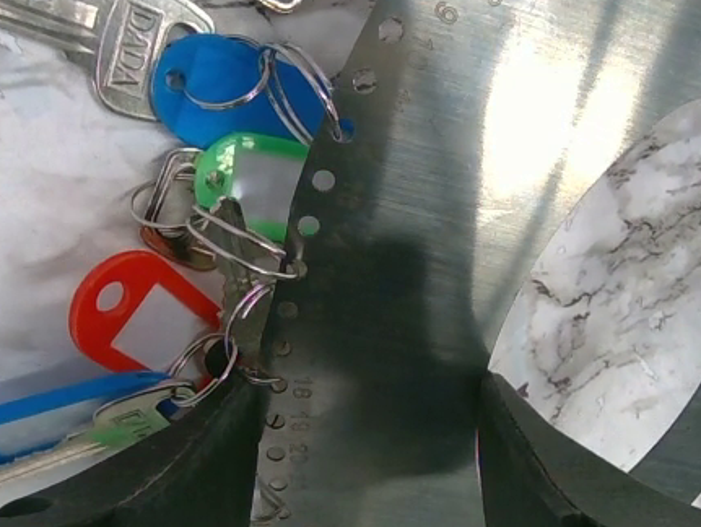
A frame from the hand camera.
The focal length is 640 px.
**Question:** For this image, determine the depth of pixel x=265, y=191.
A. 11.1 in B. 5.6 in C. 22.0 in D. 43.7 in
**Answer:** B. 5.6 in

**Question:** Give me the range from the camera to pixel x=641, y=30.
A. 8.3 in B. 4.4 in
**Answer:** B. 4.4 in

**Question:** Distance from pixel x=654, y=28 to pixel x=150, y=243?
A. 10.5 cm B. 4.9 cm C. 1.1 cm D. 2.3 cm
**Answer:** A. 10.5 cm

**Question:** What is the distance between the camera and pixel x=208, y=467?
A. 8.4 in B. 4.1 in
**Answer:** B. 4.1 in

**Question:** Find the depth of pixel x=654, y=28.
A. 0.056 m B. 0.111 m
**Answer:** B. 0.111 m

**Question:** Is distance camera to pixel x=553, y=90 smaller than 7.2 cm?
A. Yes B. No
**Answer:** B. No

